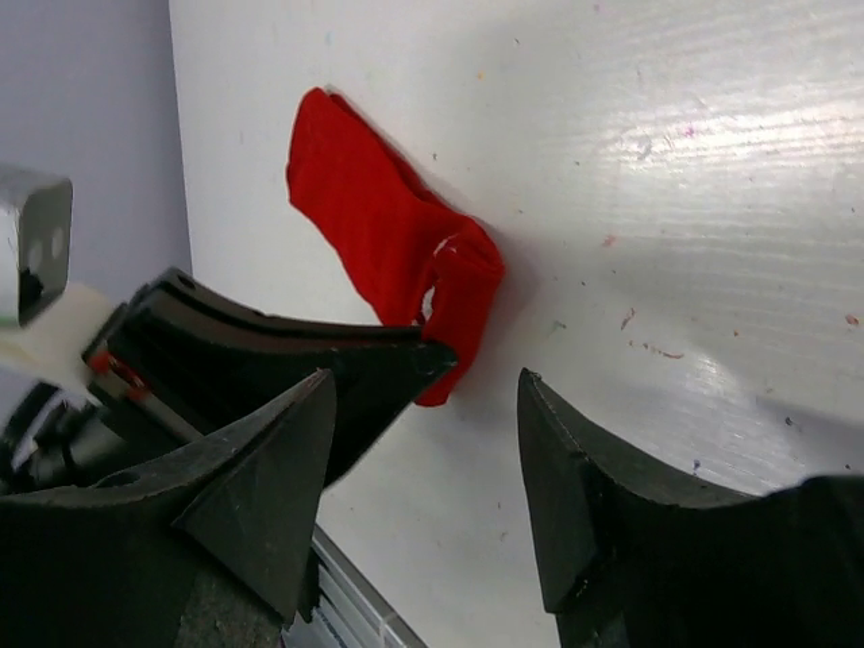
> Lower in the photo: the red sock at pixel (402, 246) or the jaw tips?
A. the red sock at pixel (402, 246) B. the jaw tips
B
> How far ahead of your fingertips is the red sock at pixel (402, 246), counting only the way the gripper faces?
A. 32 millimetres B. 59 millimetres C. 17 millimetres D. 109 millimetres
D
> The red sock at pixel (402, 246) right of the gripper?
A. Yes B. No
B
